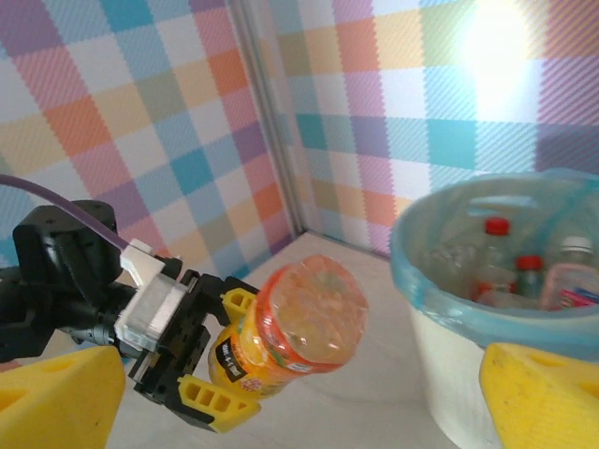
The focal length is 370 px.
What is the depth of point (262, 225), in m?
1.038
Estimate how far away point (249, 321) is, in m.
0.216
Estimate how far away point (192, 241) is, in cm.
89.9
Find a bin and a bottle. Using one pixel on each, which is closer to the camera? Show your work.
Bin: at (549, 206), depth ≈ 47.4 cm
Bottle: at (300, 327), depth ≈ 18.9 cm
Compare the depths: 18.9 < 47.4
Closer to the camera: bottle
